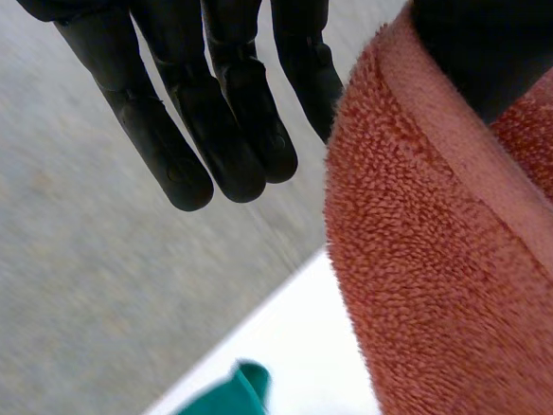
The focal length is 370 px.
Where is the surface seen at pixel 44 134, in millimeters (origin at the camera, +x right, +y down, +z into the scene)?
(-364, -116, 589)

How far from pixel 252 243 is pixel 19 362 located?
0.414 metres

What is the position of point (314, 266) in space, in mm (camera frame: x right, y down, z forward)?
(76, 117, 735)

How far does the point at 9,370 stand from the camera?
1.876 ft

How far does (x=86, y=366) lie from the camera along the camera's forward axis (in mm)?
612

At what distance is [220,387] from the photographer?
1.485ft

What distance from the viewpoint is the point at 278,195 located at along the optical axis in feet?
2.438

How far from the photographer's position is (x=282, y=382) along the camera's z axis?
0.525 meters

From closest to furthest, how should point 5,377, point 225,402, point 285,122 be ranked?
1. point 225,402
2. point 5,377
3. point 285,122

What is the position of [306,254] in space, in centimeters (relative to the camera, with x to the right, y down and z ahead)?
(6.2, 9.6, 76.6)

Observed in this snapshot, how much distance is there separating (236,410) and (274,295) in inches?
12.63

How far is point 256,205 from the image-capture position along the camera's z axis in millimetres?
723

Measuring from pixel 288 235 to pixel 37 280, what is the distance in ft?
1.427

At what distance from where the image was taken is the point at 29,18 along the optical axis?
0.583m

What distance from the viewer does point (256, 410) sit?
0.410 m

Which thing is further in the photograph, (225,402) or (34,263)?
(34,263)

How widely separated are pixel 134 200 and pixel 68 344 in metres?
0.253

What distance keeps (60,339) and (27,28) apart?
0.491 meters

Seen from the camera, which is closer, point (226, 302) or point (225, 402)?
point (225, 402)

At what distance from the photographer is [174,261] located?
666 millimetres

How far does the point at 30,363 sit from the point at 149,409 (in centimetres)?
20.5

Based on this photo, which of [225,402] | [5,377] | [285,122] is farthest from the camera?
[285,122]
